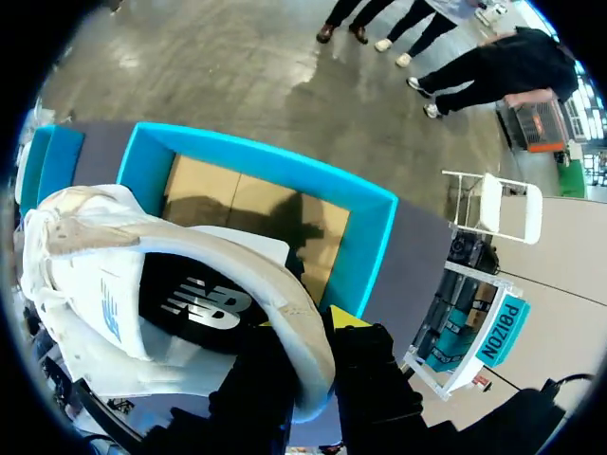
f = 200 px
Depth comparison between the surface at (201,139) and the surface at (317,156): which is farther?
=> surface at (317,156)
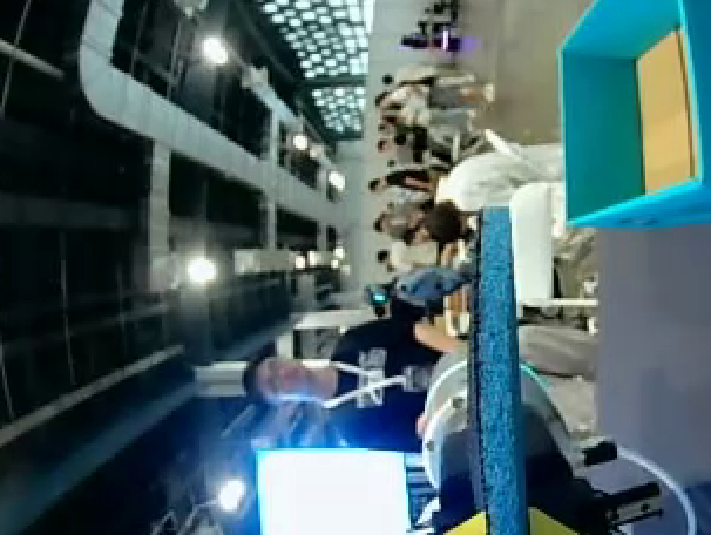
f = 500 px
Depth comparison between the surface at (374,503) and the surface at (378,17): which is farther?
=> surface at (378,17)
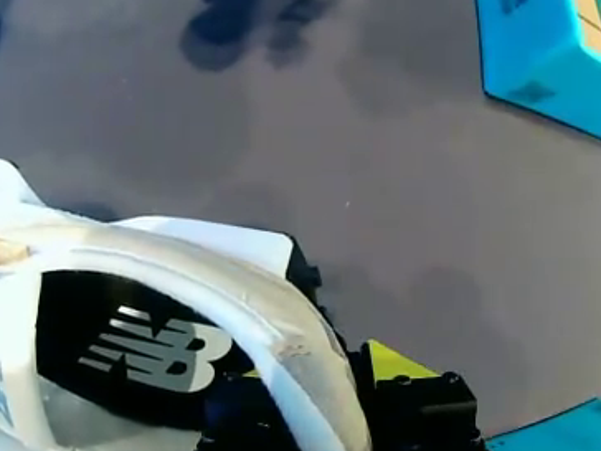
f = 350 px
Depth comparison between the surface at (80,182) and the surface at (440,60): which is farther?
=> surface at (440,60)
